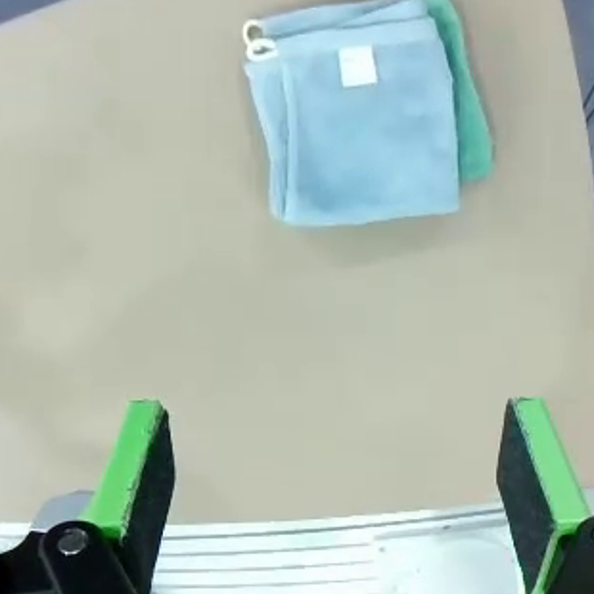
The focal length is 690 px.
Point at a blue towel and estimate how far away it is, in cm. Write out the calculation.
Location: (353, 89)
Edges: (260, 125), (452, 101)
Size in the image = √((452 - 260)² + (125 - 101)²) = 193 px
Physical size ≈ 17.5 cm
Depth = focal length × physical size / size in the image = 690 × 17.5 / 193 = 62.6 cm
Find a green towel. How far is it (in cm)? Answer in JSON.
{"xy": [472, 123], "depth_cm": 59.6}
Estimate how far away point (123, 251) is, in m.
0.71
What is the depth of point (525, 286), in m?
0.64
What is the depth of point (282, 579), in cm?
92.0
